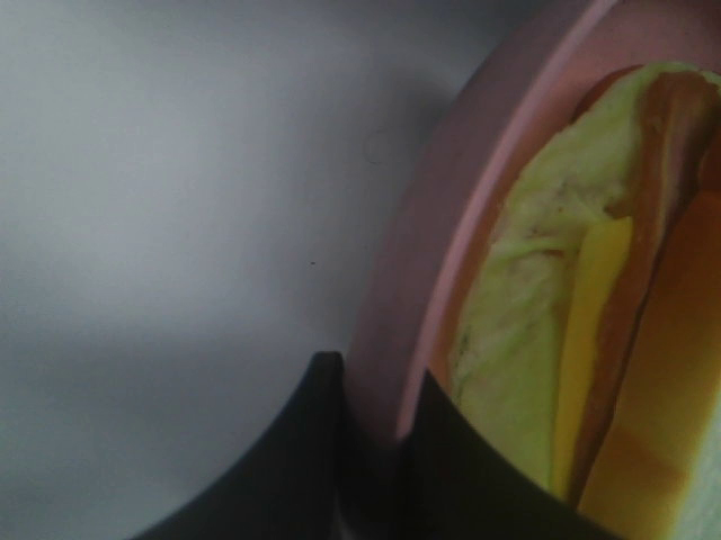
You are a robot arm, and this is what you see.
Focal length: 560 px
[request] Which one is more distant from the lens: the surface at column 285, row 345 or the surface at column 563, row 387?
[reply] The surface at column 285, row 345
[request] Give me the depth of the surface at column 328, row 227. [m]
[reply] 0.240 metres
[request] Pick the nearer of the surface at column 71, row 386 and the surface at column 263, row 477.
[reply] The surface at column 263, row 477
